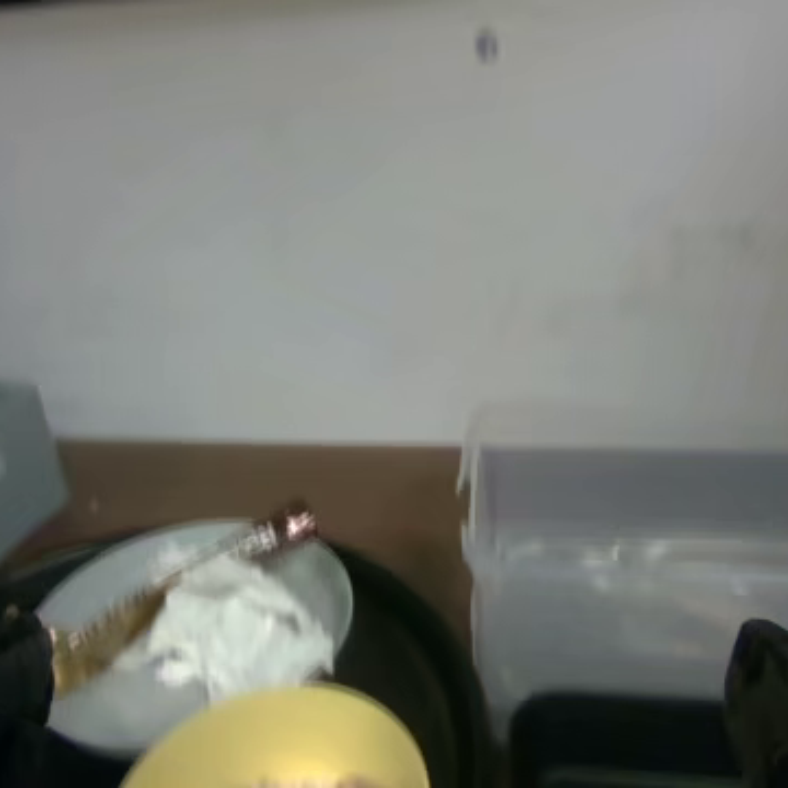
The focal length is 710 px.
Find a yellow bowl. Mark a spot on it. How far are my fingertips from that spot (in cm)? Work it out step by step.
Where the fingertips would meet: at (384, 653), depth ≈ 9.5 cm
Yellow bowl: at (300, 736), depth ≈ 31.0 cm
Ahead = object depth − fingertip depth = 31.0 − 9.5 = 21.5 cm
Right of the fingertips ≈ -3.7 cm
Down from the fingertips ≈ 11.6 cm
Total distance = √(ahead² + right² + down²) = √(21.5² + (-3.7)² + 11.6²) = 24.7 cm
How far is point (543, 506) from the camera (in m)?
0.491
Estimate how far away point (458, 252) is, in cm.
59.3
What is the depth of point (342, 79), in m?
0.557
